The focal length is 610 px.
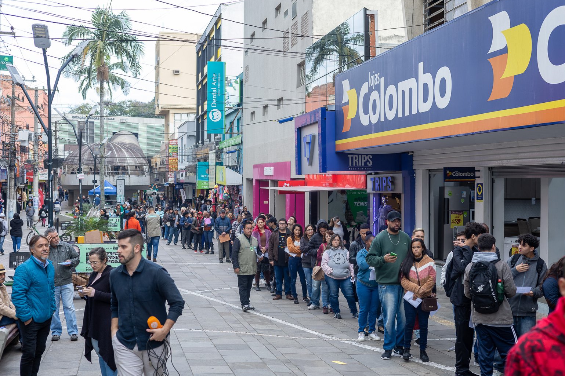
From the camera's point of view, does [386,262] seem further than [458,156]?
No

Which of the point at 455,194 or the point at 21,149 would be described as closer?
the point at 455,194

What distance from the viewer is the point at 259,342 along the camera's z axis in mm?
9273

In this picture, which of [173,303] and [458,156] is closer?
[173,303]

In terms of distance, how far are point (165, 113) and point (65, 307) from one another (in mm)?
68944

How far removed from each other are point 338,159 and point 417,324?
734 centimetres

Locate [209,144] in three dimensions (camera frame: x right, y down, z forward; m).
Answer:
(-5.42, -3.26, 45.77)

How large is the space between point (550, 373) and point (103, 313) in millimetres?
4630

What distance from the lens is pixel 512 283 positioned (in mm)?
6619

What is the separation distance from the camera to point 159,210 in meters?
27.7

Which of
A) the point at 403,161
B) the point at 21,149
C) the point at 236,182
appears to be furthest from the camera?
the point at 21,149

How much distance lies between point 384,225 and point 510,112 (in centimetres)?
689

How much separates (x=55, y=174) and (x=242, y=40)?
28.5m

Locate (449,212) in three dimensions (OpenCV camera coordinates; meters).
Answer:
(3.96, 0.58, 14.56)

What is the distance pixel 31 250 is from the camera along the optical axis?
22.8 feet

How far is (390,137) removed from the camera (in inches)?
502

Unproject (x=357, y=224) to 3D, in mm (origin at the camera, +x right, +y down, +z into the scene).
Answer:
(2646, 1303, 21804)

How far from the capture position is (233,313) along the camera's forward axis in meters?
11.8

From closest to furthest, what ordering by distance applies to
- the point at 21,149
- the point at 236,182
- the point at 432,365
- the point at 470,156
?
the point at 432,365 → the point at 470,156 → the point at 236,182 → the point at 21,149

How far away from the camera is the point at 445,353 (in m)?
8.71

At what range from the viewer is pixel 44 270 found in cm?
699

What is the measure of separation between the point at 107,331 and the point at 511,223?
9187 mm

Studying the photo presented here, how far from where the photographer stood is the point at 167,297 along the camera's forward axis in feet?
16.7
